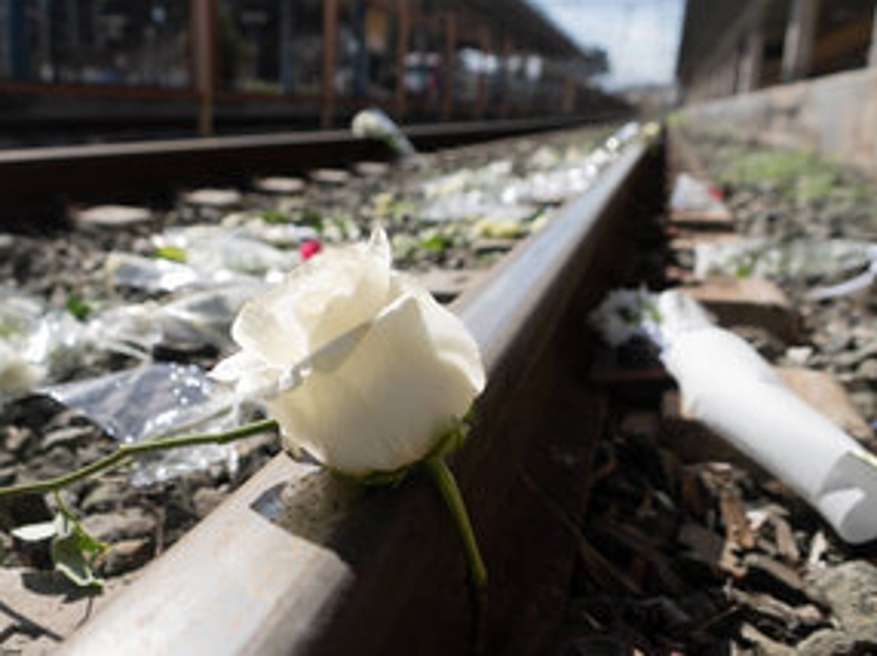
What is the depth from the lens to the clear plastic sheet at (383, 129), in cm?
533.4
